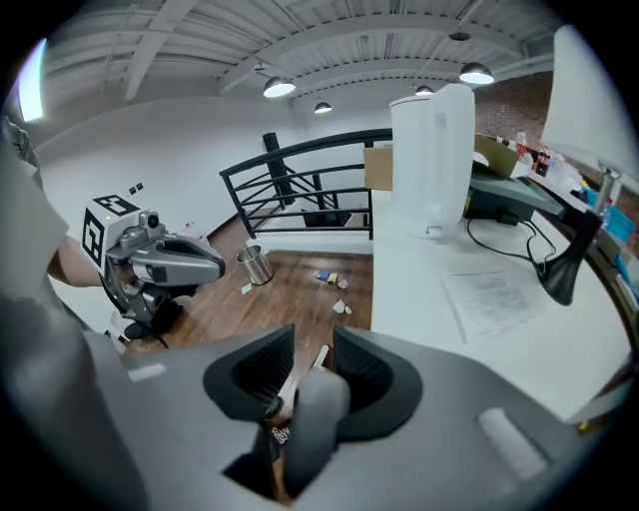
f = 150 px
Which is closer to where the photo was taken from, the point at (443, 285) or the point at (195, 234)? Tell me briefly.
Going with the point at (443, 285).
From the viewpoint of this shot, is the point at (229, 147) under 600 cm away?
yes
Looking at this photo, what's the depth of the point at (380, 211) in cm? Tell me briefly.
Around 35.1 cm.
